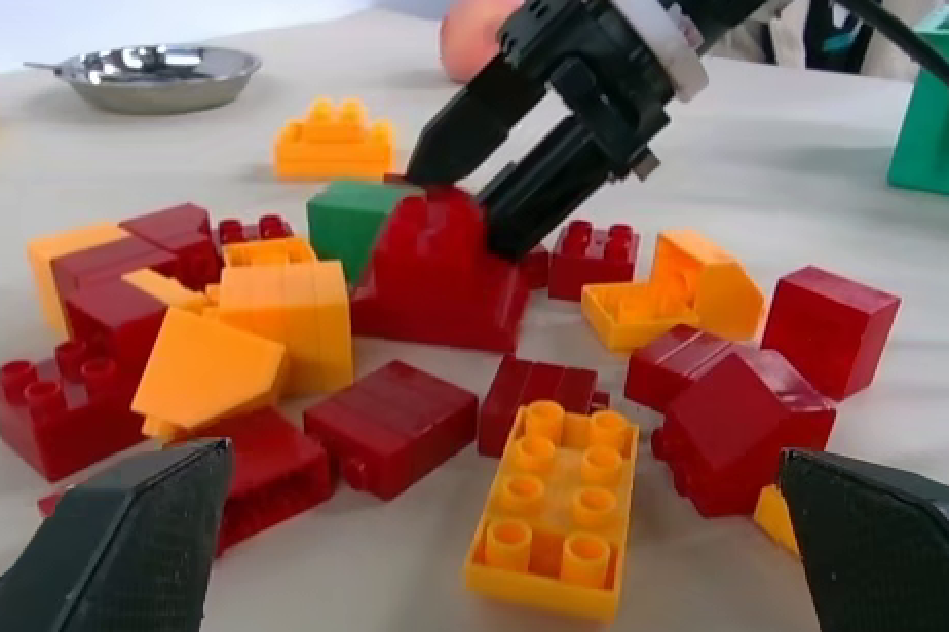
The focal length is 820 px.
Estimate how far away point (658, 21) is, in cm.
23.6
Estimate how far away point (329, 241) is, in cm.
31.8
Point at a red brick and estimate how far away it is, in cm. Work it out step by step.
Location: (440, 275)
Opposite edges: (434, 343), (454, 189)
Apparent size = √((454 − 434)² + (343 − 189)²) = 155 px
Real size ≈ 5.6 cm
Distance = focal length × real size ÷ apparent size = 820 × 5.6 ÷ 155 = 29.6 cm
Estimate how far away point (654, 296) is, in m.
0.300
